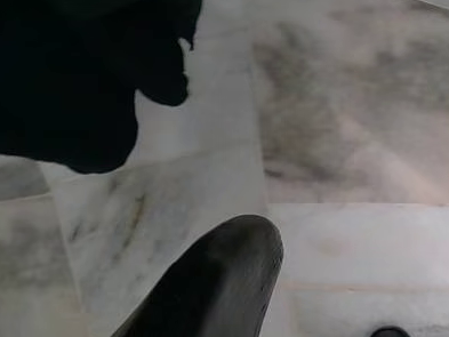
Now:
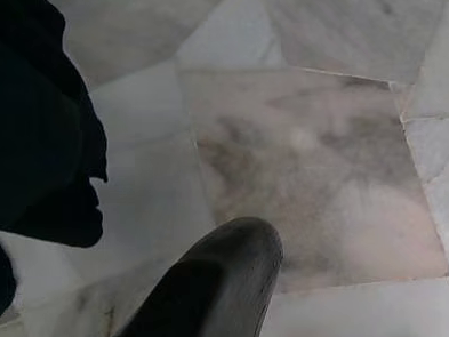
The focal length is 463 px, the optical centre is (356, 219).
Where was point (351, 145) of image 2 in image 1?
[407, 67]
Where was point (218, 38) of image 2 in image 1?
out of view
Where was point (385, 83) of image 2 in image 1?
out of view
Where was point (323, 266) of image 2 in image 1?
[363, 181]
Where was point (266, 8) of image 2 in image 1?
out of view
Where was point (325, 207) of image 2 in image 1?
[372, 124]
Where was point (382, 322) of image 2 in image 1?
[413, 243]
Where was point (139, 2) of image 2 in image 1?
out of view
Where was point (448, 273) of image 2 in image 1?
out of view
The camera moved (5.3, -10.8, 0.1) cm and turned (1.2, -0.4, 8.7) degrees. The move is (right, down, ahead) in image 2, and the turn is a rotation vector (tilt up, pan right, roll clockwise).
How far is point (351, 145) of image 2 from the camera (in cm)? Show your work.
Match in image 1: (407, 67)
Lens distortion: small
With the camera's turn undone = (407, 67) rotated by (-1.2, 0.4, -8.7) degrees = (387, 71)
Disparity in y = 71 - 145 = -74 px
Pixels from centre = 71 - 219 = -148 px
Depth = (focal length * move down - pixels from centre * move ahead) / disparity = (463 * (-10.8) - (-148) * 0.1) / (-74) = (-5000.4 - (-14.8)) / (-74) = -4985.6 / (-74) = 67.4 cm
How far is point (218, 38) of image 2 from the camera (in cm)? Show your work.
Match in image 1: out of view, so can't triangulate
Estimated depth: about 72.3 cm
